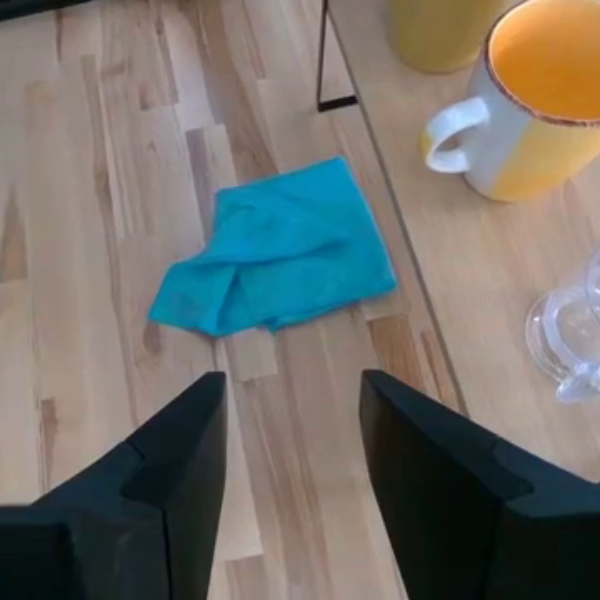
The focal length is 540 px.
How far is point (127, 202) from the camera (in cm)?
56.8
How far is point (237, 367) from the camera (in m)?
0.50
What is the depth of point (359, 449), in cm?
46.7
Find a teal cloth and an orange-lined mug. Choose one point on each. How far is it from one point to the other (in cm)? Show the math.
Teal cloth: at (292, 260), depth ~ 51.3 cm
Orange-lined mug: at (565, 75), depth ~ 31.1 cm
Gap across the image ~ 17.0 cm
Depth gap = 51.3 - 31.1 = 20.2 cm
Total distance = sqrt(gap across the image**2 + depth gap**2) = sqrt(17.0**2 + 20.2**2) = 26.4 cm
